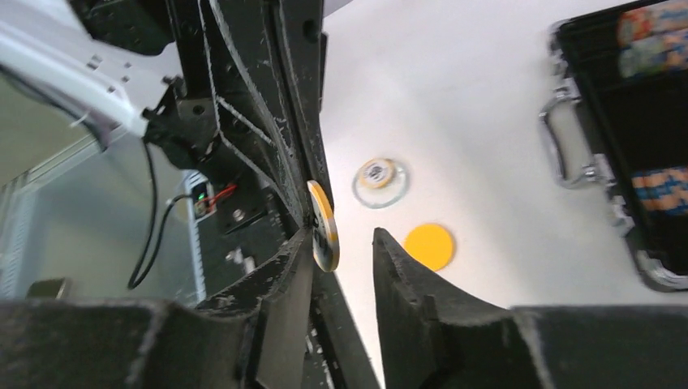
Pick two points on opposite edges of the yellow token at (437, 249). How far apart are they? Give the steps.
Physical size ≈ 4.9 cm
Opposite edges: (413, 230), (451, 260)
Size in the image = √((451 − 413)² + (260 − 230)²) = 48 px
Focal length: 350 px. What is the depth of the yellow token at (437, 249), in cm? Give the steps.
Distance = focal length × physical size / size in the image = 350 × 4.9 / 48 = 35.7 cm
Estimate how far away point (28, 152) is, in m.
0.746
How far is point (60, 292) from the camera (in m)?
0.507
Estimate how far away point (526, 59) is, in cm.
42.4
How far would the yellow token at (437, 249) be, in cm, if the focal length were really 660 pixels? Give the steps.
Distance = focal length × physical size / size in the image = 660 × 4.9 / 48 = 67.4 cm
